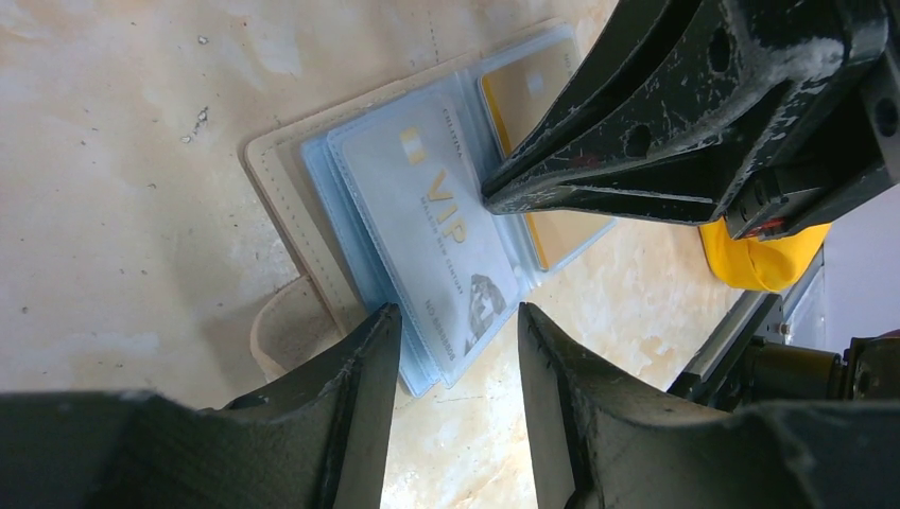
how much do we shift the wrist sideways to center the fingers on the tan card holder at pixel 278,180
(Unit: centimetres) Left: 5.1 cm
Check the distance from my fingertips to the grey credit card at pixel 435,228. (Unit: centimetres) Around 3.1 cm
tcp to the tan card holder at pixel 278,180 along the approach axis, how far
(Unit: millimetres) Around 19 mm
